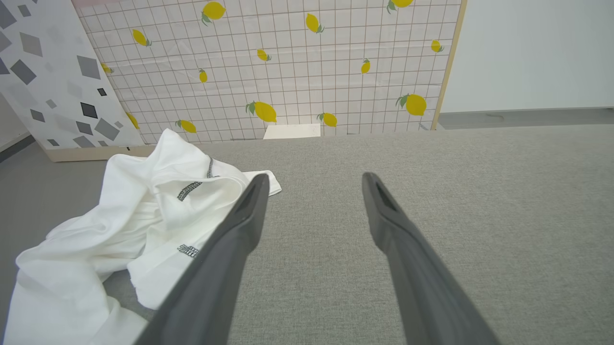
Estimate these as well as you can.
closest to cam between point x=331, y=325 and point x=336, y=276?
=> point x=331, y=325
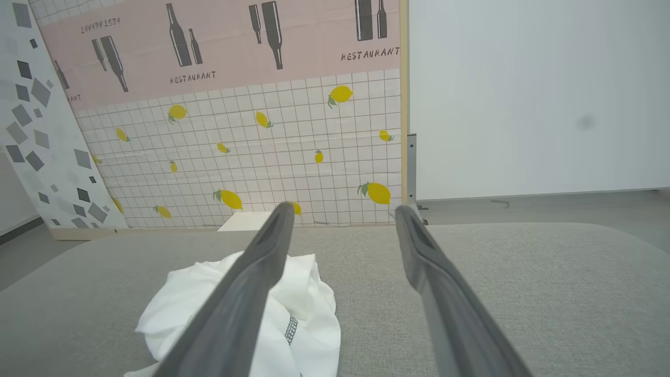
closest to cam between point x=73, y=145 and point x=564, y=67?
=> point x=564, y=67
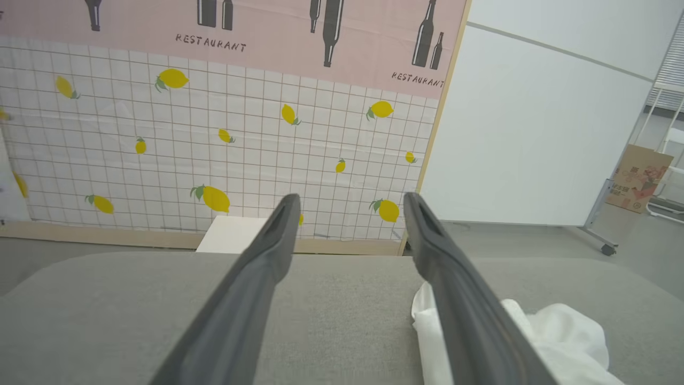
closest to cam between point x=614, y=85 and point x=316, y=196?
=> point x=316, y=196
